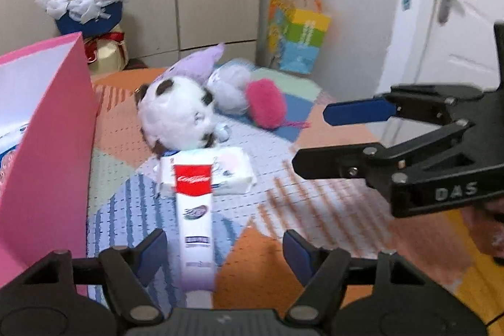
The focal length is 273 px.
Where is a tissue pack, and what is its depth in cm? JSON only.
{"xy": [235, 172], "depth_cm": 23.6}
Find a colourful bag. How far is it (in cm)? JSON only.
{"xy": [300, 41], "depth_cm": 67.7}
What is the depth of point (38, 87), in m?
0.293
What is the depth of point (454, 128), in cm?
10.4
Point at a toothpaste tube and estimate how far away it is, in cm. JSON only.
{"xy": [196, 209], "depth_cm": 20.0}
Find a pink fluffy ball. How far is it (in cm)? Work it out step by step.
Position in the image: (265, 101)
Edges: (256, 80), (276, 128)
Span in pixels = sqrt((276 - 256)^2 + (128 - 80)^2) = 52 px
Physical span ≈ 6.0 cm
Distance from the camera = focal length * physical span / span in pixels = 273 * 6.0 / 52 = 31.5 cm
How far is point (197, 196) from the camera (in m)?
0.210
